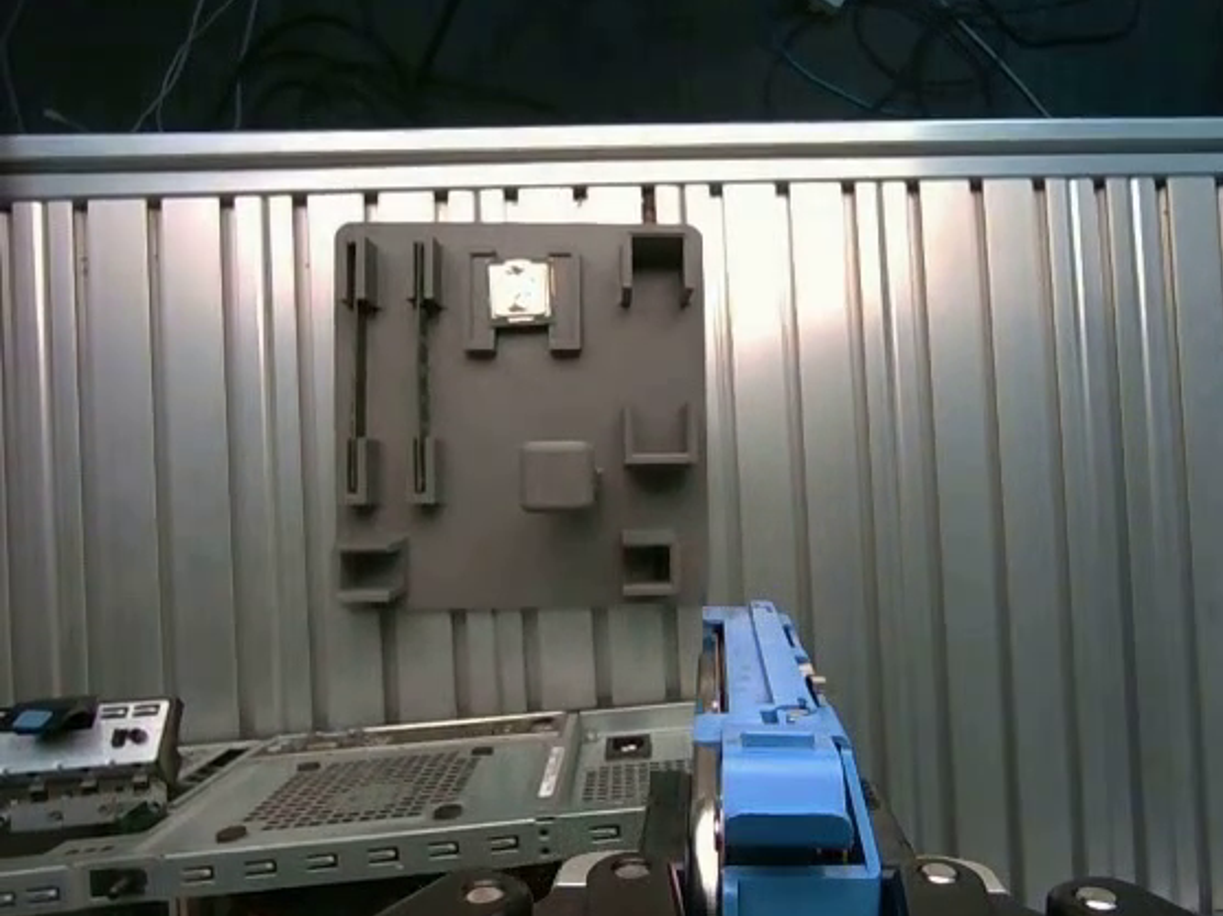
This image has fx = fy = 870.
<question>Give me the width of the grey fixture plate at column 517, row 414, please.</question>
<answer>20.0 cm</answer>
<question>Depth estimate for the grey fixture plate at column 517, row 414, please.</question>
<answer>48.8 cm</answer>
<question>Depth of the disk at column 765, row 783 from the viewer?</question>
<answer>11.6 cm</answer>
